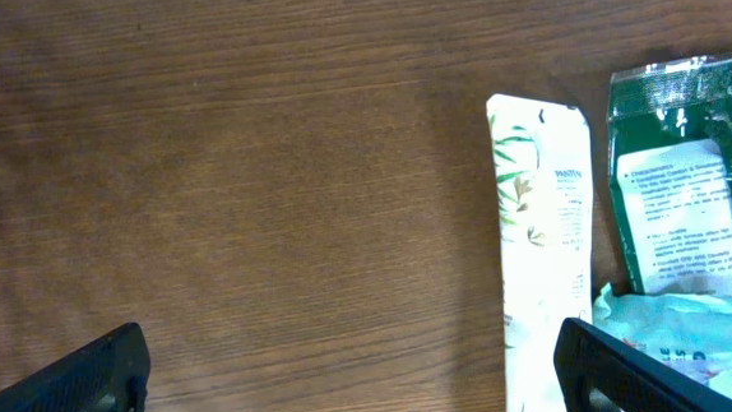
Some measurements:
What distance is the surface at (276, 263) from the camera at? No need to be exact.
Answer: 24 centimetres
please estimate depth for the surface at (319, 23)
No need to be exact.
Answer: 24 centimetres
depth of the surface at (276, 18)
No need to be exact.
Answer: 24 centimetres
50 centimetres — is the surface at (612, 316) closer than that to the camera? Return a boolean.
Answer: true
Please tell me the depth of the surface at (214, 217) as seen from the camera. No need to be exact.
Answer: 24 centimetres
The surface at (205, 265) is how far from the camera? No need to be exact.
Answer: 24 centimetres
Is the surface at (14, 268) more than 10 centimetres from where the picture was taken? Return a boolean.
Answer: true
